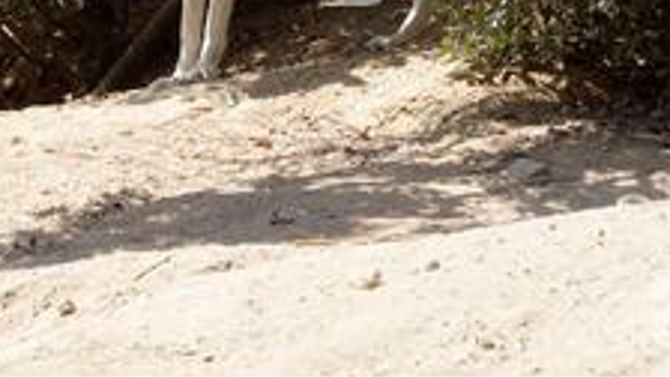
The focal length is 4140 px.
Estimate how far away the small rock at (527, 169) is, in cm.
1399.0
